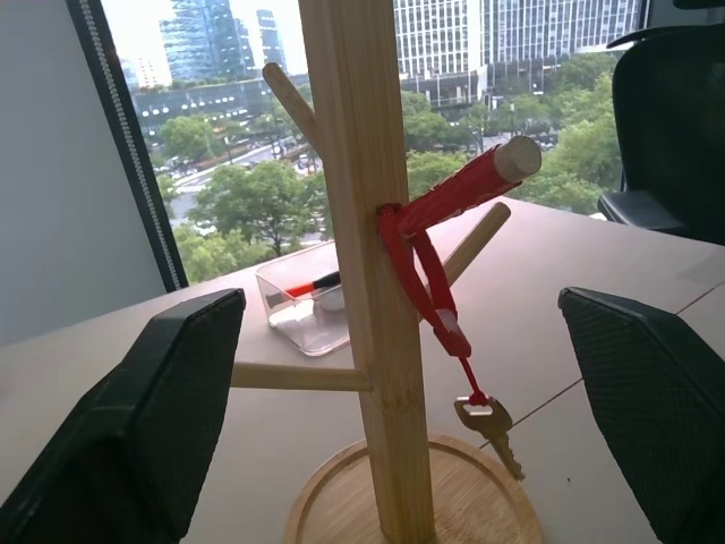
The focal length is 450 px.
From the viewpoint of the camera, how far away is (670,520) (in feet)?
0.223

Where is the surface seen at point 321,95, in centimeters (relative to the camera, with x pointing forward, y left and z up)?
(14.2, 1.3, 5.7)

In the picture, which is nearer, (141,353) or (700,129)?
(141,353)

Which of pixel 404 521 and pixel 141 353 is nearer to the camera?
pixel 141 353

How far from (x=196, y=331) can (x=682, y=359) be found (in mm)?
77

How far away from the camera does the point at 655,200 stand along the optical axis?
860 millimetres

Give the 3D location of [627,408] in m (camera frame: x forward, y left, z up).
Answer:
(0.078, -0.047, -0.024)

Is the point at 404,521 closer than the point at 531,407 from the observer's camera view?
Yes

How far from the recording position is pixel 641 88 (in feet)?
2.865

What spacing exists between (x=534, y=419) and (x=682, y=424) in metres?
0.268

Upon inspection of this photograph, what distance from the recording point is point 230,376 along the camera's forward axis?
0.299 feet

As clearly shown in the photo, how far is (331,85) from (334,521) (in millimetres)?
226

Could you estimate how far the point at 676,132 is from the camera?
84.6 centimetres

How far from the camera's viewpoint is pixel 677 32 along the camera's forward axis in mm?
838

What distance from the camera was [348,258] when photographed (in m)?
0.163

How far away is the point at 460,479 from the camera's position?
255 mm
